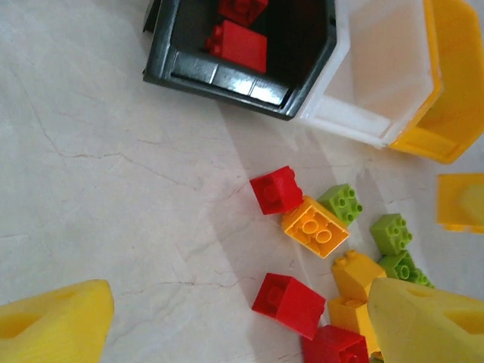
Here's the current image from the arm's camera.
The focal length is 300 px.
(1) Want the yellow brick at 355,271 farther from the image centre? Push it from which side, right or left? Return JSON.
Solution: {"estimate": "left"}
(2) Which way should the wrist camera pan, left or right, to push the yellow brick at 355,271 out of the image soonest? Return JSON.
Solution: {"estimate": "left"}
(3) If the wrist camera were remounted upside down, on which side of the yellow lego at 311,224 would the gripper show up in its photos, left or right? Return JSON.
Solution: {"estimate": "right"}
